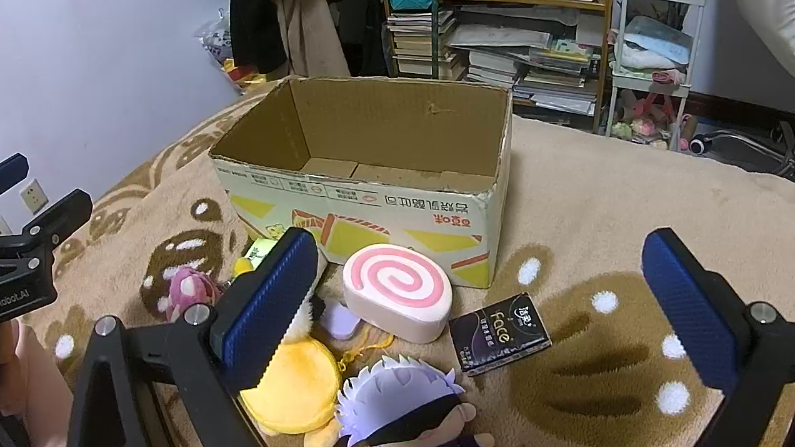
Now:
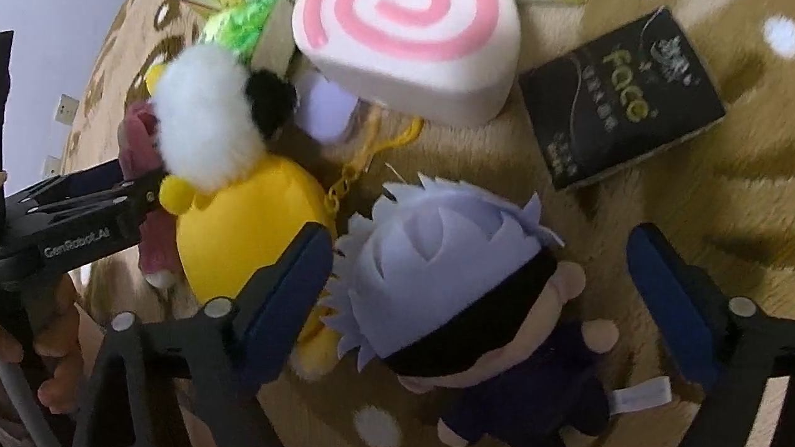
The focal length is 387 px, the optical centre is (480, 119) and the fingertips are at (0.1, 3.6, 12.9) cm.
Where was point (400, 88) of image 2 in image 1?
[393, 315]
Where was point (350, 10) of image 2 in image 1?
[375, 276]
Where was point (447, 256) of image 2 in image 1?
[411, 385]
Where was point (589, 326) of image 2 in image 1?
[478, 435]
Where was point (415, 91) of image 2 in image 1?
[400, 317]
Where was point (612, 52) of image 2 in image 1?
[496, 312]
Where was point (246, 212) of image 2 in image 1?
[289, 360]
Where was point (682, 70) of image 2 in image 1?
[527, 321]
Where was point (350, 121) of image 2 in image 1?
[355, 329]
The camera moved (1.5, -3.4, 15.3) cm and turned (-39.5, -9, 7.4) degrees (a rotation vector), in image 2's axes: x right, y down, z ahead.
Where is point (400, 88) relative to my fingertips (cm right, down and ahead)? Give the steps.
In image 1: (393, 315)
Lens distortion: too large to triangulate
Estimated depth ≈ 12.5 cm
Right of the camera = (x - centre x) · depth / focal length = (400 - 480) · 12.5 / 387 = -2.6 cm
Down from the camera = (y - centre y) · depth / focal length = (88 - 119) · 12.5 / 387 = -1.0 cm
From the fingertips = (right, down, depth) - fingertips = (-2.6, -1.0, 12.5) - (0.1, 3.6, 12.9) = (-2.7, -4.6, -0.4) cm
Would the fingertips close on that exact spot? no
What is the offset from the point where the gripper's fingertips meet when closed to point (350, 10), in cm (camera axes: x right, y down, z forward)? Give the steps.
In image 1: (375, 276)
Lens distortion: noticeable, but triangulation still works here
Without the rotation = (375, 276) rotated by (39.5, 9, -7.4) degrees = (445, 5)
Disparity in x = 445 - 350 = 95 px
Pixels from centre = 445 - 480 = -35 px
Depth = (focal length · move right - pixels from centre · move ahead) / disparity = (387 · 1.5 - (-35) · 15.3) / 95 = (580.5 - (-535.5)) / 95 = 1116 / 95 = 11.7 cm
Right of the camera ≈ -4.2 cm
Down from the camera ≈ -3.6 cm
From the fingertips = (right, down, depth) - fingertips = (-4.2, -3.6, 11.7) - (0.1, 3.6, 12.9) = (-4.3, -7.2, -1.2) cm
Would the fingertips close on that exact spot? no
